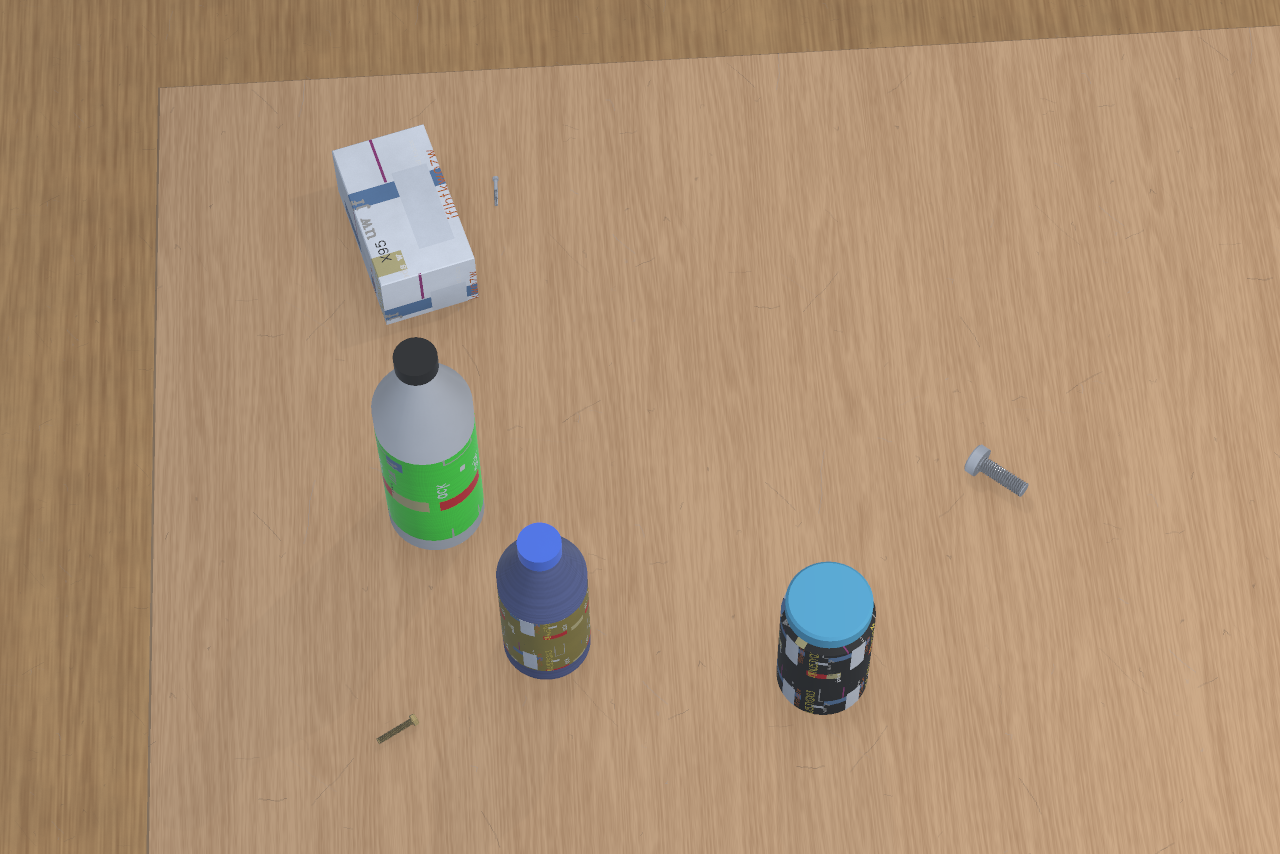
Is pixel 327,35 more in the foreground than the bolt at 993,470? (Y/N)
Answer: N
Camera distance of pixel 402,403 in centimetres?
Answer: 211 centimeters
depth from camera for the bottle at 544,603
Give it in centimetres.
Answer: 211 centimeters
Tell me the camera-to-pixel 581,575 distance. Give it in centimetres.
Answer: 212 centimeters
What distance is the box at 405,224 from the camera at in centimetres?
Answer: 232 centimeters
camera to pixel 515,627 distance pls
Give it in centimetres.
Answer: 215 centimeters
